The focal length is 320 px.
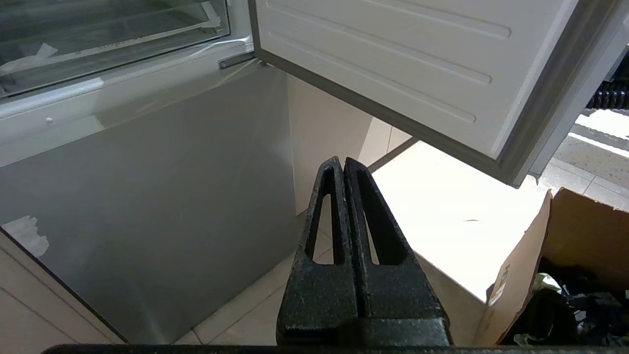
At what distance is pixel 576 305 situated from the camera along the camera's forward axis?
40.44 inches

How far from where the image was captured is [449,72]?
1.261 ft

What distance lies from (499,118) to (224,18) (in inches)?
22.01

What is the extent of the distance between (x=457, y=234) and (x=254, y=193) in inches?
34.56

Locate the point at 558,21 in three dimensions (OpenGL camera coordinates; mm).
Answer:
(226, 143, -289)

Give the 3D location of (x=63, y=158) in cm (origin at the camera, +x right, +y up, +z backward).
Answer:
(-39.9, 2.8, -50.1)

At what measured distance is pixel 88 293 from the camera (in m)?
0.66

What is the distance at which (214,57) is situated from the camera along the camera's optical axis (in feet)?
2.16

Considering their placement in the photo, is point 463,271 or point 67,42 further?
point 463,271

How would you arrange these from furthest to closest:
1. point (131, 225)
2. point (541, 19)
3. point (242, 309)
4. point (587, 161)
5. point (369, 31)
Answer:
point (587, 161) > point (242, 309) > point (131, 225) > point (369, 31) > point (541, 19)

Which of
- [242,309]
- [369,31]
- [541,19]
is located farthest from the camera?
[242,309]

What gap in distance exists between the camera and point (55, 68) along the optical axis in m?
0.51

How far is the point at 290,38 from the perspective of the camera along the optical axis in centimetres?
56.4

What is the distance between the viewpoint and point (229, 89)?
643mm

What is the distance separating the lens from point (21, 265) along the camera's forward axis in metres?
0.62

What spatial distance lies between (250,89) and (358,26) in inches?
12.10

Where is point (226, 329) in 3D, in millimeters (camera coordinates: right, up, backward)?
(-282, -487, -1005)

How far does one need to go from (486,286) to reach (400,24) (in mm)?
1063

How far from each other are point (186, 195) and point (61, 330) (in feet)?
1.51

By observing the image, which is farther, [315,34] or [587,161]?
[587,161]

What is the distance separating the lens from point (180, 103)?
0.58 m

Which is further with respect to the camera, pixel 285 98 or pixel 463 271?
pixel 463 271

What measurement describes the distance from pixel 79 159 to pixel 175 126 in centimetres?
16.3
